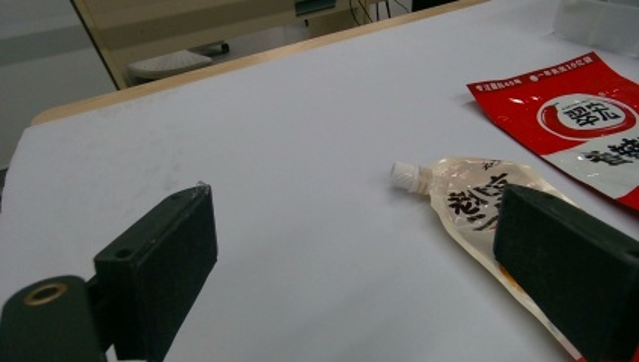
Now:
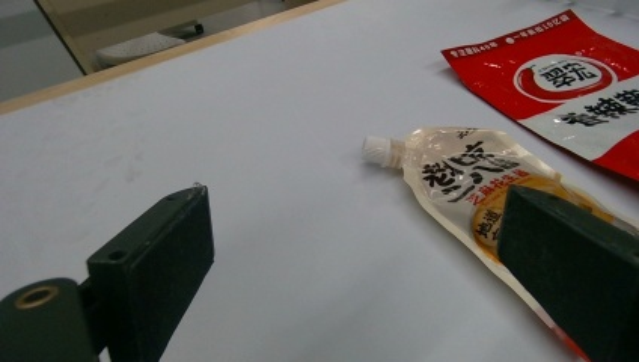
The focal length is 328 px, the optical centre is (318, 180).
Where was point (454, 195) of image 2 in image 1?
[479, 223]
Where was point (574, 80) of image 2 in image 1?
[598, 120]
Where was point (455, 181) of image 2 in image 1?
[480, 210]
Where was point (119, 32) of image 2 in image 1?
[152, 48]
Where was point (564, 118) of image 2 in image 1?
[588, 156]
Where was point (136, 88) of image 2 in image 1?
[174, 102]
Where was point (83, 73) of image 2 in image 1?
[115, 84]
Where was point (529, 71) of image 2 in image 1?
[553, 109]
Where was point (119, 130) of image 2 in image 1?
[158, 141]
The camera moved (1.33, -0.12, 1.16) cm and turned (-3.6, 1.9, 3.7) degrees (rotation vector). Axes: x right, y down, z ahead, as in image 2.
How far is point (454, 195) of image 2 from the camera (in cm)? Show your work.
Match in image 1: (479, 223)
Lens distortion: small
Corrected for the turn = (479, 223) rotated by (3.6, -1.9, -3.7) degrees = (467, 192)
Parallax in x = 467 − 454 = 13 px
Pixels from centre = 467 − 318 = 149 px
Depth = (focal length × move right − pixels from centre × move ahead) / parallax = (328 × 1.33 − 149 × 1.16) / 13 = (436.24 − 172.84) / 13 = 263.4 / 13 = 20.3 cm
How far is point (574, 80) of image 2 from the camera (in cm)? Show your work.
Match in image 1: (598, 120)
Lens distortion: small
Corrected for the turn = (598, 120) rotated by (3.6, -1.9, -3.7) degrees = (579, 83)
Parallax in x = 579 − 574 = 5 px, too small to triangulate
Depth by eye ≈ 27.1 cm
